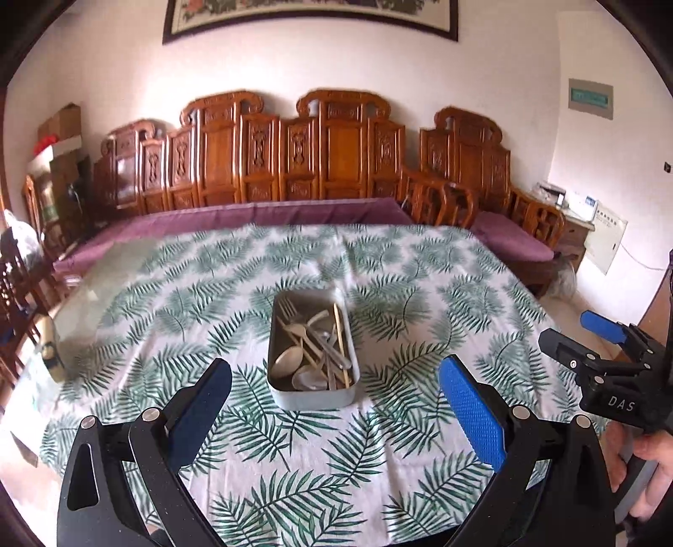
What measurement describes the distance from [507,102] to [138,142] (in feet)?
7.98

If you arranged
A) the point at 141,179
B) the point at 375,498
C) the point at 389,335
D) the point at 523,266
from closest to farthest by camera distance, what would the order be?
the point at 375,498, the point at 389,335, the point at 523,266, the point at 141,179

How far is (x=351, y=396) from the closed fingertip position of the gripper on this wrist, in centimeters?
22.1

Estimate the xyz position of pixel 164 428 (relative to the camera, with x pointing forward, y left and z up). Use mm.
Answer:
(62, 57, -47)

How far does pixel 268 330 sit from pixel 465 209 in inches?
39.32

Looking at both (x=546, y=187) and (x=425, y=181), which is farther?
(x=546, y=187)

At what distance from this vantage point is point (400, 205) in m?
1.33

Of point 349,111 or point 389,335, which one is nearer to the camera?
point 389,335

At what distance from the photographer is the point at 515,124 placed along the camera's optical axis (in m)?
1.22

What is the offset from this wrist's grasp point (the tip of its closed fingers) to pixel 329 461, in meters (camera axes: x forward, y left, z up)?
(0.137, 0.007, -0.182)

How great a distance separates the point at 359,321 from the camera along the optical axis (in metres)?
0.48

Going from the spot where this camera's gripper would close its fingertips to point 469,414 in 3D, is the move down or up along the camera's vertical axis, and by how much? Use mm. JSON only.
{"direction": "down", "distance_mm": 17}

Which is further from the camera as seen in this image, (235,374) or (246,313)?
(246,313)

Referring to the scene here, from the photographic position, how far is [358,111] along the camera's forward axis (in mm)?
1179

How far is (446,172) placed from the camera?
4.424 ft

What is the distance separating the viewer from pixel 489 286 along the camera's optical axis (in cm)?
58.4

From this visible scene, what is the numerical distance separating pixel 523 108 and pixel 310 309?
202.9 centimetres

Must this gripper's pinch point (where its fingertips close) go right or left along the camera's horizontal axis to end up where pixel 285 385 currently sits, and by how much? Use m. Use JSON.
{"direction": "left", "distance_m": 0.070}

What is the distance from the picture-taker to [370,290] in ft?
1.81

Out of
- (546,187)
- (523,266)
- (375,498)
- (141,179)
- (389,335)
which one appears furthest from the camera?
(546,187)

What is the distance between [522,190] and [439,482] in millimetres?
1985

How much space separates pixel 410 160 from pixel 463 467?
4.984 feet

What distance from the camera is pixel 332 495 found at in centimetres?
23.1

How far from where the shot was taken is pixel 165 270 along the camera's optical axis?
586 mm

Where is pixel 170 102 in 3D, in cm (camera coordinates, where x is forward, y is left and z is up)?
(101.0, 99.3, 110.6)

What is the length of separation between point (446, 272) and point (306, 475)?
0.56 metres

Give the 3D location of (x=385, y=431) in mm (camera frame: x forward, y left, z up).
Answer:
(303, -66, -194)
